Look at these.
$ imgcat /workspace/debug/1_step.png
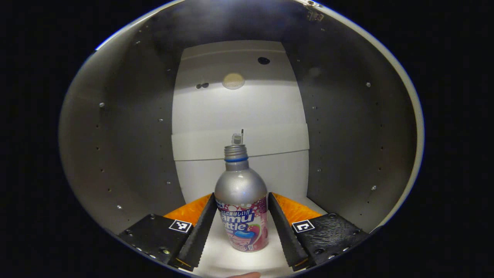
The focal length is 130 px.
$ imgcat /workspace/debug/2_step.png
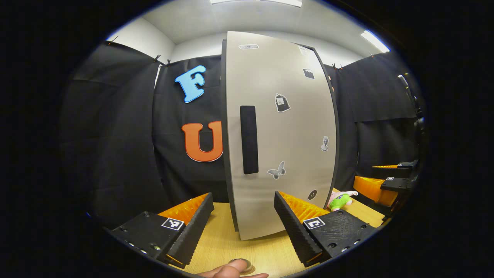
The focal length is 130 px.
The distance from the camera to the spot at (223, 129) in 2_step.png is 32 cm.
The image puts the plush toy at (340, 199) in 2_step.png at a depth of 46 cm.
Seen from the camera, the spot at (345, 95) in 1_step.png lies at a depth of 13 cm.
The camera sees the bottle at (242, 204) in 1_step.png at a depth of 10 cm.
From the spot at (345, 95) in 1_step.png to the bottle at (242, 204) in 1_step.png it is 22 cm.
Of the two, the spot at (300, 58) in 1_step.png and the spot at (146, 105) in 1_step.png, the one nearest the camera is the spot at (146, 105) in 1_step.png.
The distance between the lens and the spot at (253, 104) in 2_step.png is 32 cm.
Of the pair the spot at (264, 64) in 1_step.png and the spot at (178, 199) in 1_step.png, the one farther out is the spot at (264, 64) in 1_step.png.
